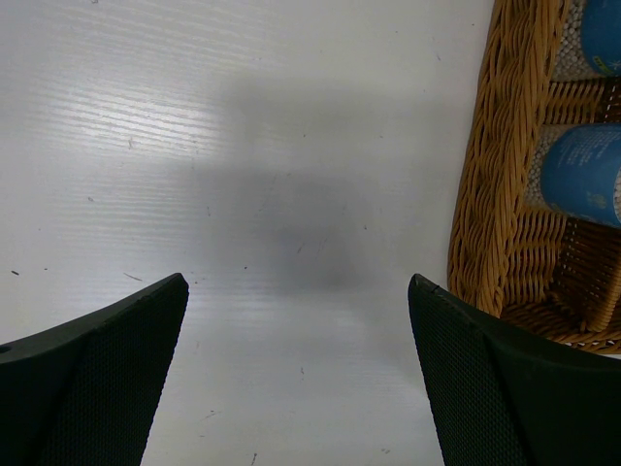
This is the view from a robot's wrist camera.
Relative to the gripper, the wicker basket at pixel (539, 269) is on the right.
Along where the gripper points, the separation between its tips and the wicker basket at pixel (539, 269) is 10 centimeters.
